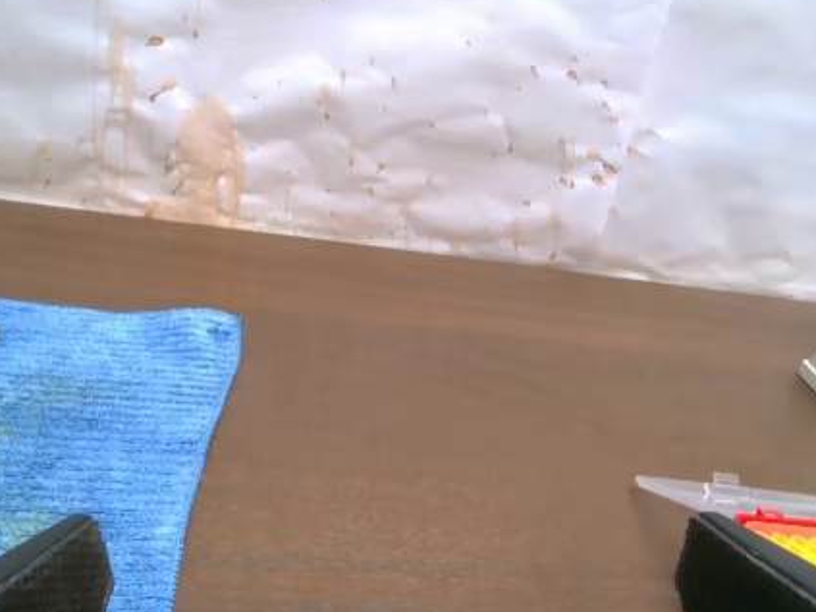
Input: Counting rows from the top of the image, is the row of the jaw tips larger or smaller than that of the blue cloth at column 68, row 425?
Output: The row number is larger for the jaw tips.
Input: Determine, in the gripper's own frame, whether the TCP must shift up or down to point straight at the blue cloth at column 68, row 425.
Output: It's down in the gripper's frame.
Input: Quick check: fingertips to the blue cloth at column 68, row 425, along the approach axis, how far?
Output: About 20 centimeters along the axis.
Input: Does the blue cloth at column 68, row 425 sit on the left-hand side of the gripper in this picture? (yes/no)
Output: Yes
